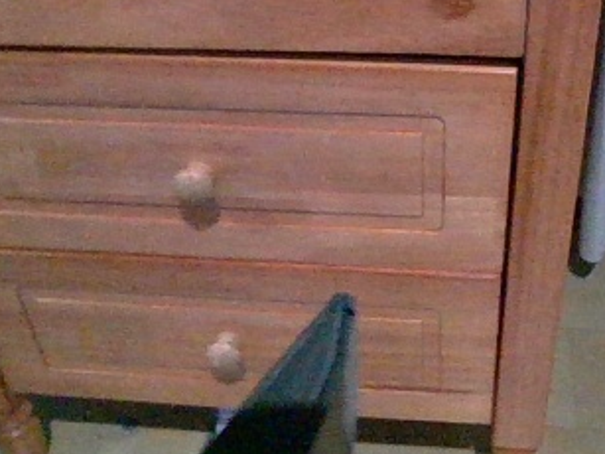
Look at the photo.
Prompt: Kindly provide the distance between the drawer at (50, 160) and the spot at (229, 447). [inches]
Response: approx. 18.8 in

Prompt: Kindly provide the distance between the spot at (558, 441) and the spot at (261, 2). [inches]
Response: approx. 19.8 in

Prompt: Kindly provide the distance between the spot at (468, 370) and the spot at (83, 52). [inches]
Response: approx. 13.3 in

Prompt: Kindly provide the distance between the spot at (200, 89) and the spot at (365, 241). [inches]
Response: approx. 5.6 in

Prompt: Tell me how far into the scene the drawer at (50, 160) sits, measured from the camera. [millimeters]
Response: approx. 522 mm

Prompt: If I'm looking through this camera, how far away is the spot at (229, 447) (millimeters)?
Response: approx. 75 mm

